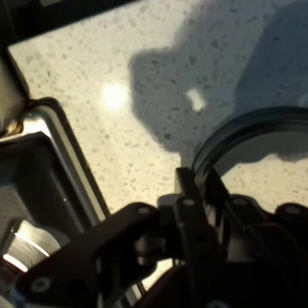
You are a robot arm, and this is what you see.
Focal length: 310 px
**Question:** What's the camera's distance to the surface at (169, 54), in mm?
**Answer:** 152 mm

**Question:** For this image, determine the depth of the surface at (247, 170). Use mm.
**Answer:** 181 mm

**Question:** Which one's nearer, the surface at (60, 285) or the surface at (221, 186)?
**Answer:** the surface at (60, 285)

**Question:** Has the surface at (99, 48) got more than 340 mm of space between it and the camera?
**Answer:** no

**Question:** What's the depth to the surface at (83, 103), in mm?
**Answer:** 165 mm

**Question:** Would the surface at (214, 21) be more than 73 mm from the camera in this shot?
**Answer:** yes

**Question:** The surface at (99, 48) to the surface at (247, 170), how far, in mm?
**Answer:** 104 mm

